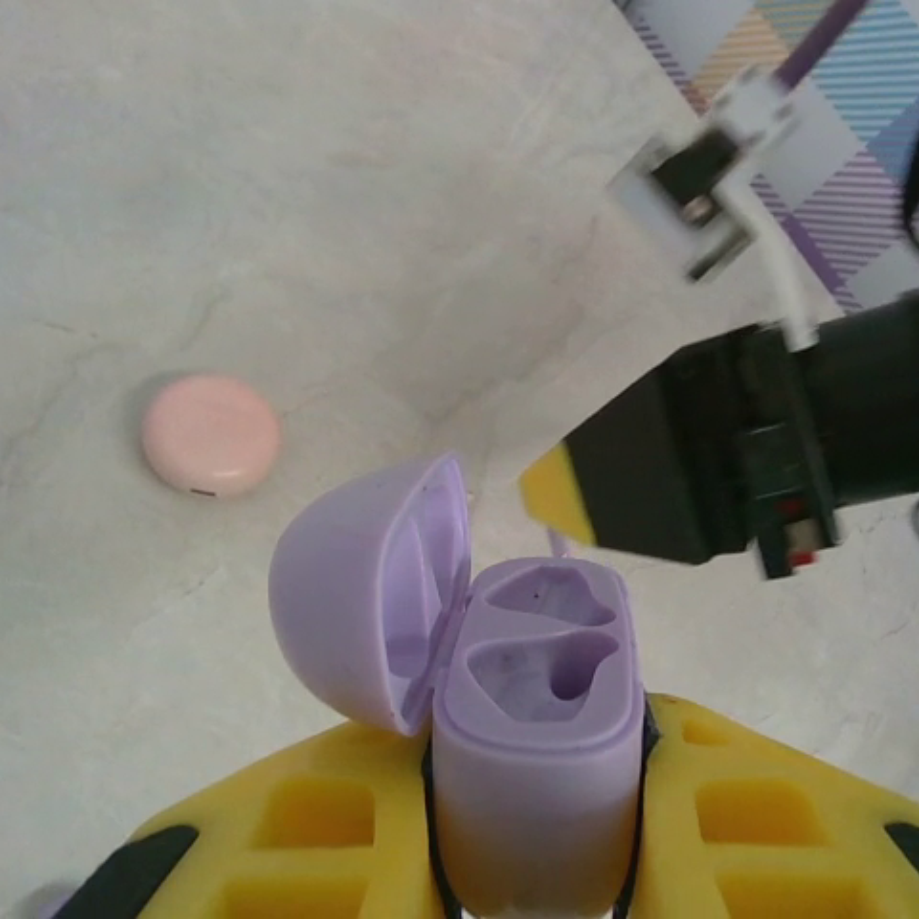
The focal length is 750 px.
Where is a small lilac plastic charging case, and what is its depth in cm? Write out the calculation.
Location: (519, 655)
Edges: (354, 482), (629, 860)
Span in the image = √((629 - 354)² + (860 - 482)²) = 467 px
Actual span ≈ 4.5 cm
Distance = focal length × actual span / span in the image = 750 × 4.5 / 467 = 7.2 cm
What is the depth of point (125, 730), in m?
0.238
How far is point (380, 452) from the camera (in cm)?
33.9
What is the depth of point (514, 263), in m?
0.452
